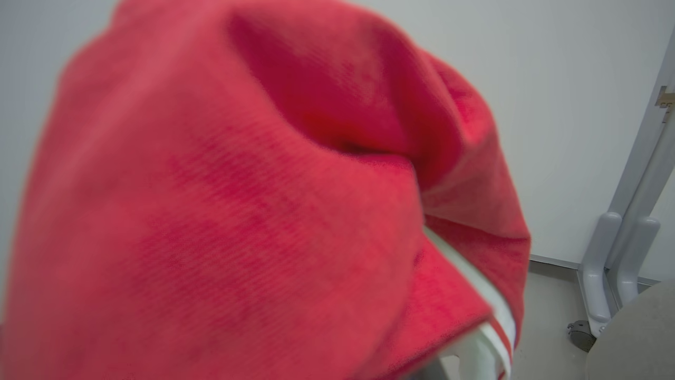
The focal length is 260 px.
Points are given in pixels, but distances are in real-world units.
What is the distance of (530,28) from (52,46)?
3.581 ft

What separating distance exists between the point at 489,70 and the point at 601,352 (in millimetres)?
530

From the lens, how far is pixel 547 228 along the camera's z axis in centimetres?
61.6

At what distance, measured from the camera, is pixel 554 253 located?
2.076 feet

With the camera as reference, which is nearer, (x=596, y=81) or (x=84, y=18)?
(x=596, y=81)

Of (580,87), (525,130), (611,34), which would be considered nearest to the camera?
(611,34)

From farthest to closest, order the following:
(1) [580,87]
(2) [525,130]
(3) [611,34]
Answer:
(2) [525,130], (1) [580,87], (3) [611,34]

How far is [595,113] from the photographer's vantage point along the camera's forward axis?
1.576 ft

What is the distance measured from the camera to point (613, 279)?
561 millimetres

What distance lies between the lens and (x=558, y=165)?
0.550 metres

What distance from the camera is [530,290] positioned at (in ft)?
2.147

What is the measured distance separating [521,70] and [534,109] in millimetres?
85

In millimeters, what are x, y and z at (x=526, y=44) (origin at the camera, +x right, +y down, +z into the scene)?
(368, -283, 487)

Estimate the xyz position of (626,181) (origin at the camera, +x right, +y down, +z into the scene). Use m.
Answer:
(0.592, -0.016, 0.501)

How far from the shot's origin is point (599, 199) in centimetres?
53.8

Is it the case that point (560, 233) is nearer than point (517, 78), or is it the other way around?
point (517, 78)

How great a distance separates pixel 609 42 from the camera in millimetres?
426

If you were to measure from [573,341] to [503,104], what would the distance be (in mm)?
528

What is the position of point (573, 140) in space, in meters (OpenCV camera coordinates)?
(0.489, -0.101, 0.518)

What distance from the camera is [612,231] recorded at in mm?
539

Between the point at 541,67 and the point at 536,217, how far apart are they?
0.342m

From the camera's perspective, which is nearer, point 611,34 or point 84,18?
point 611,34

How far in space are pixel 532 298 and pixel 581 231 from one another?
19.9 centimetres
